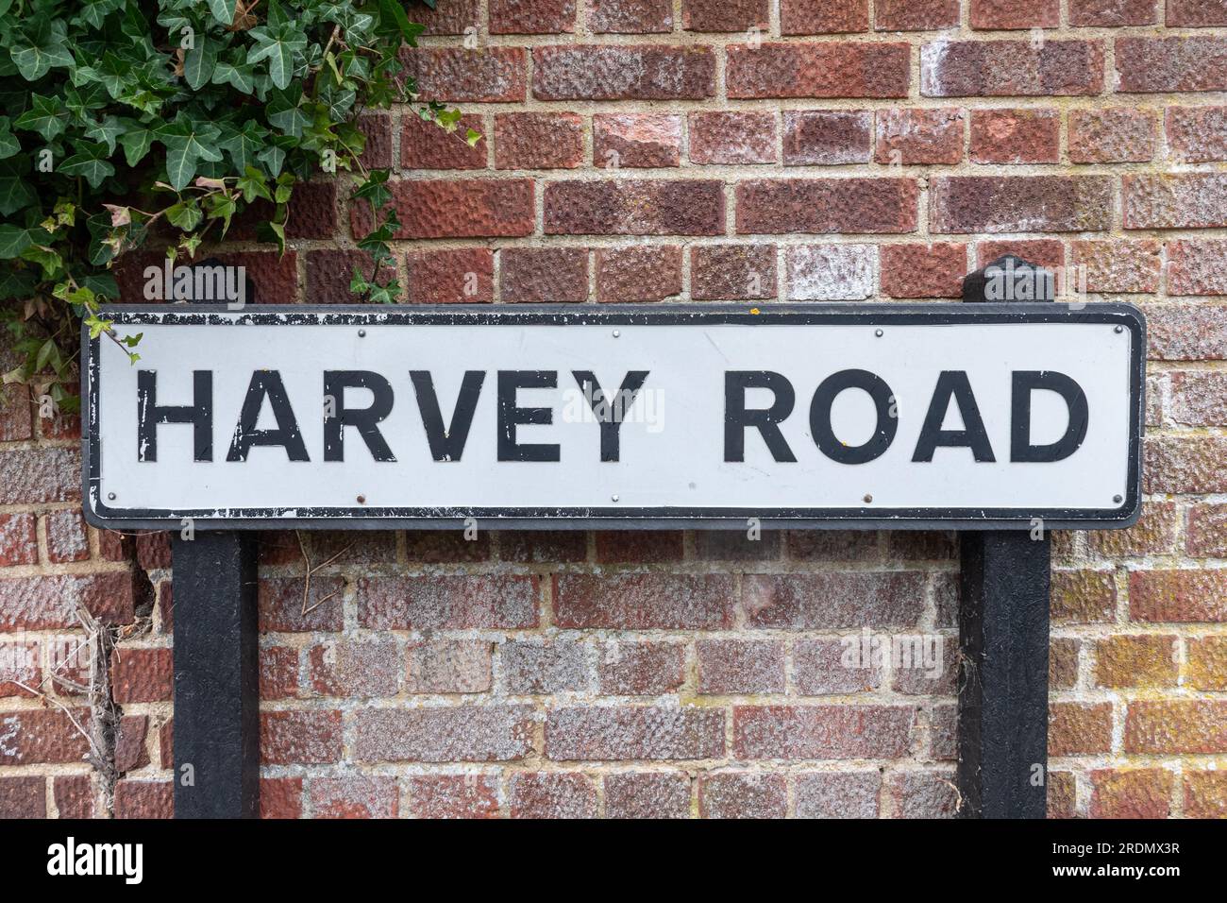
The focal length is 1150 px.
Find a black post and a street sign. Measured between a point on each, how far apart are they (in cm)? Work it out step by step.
Black post: at (1005, 630), depth ≈ 128.4 cm
Street sign: at (620, 414), depth ≈ 124.1 cm
Offset across the image ≈ 49.3 cm
Depth offset = 128.4 - 124.1 = 4.3 cm
Straight-line distance = √(offset across the image² + depth offset²) = √(49.3² + 4.3²) = 49.5 cm
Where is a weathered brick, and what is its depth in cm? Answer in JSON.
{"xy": [1011, 68], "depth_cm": 131.1}
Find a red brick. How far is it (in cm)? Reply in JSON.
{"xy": [820, 70], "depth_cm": 131.3}
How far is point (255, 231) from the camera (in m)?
1.32
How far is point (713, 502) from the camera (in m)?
1.24
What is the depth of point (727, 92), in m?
1.32
